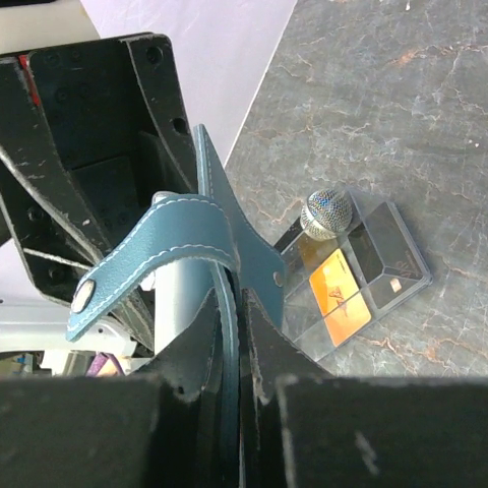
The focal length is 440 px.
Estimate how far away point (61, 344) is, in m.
0.49
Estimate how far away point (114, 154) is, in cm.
19.8
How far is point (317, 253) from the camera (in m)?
0.49
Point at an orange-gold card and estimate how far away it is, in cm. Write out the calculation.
Position in the image: (333, 284)
Edge pixels: (325, 261), (353, 332)
Size in the image = √((353 - 325)² + (332 - 261)²) = 76 px
Actual size ≈ 8.3 cm
Distance = focal length · actual size / size in the image = 440 · 8.3 / 76 = 48.1 cm
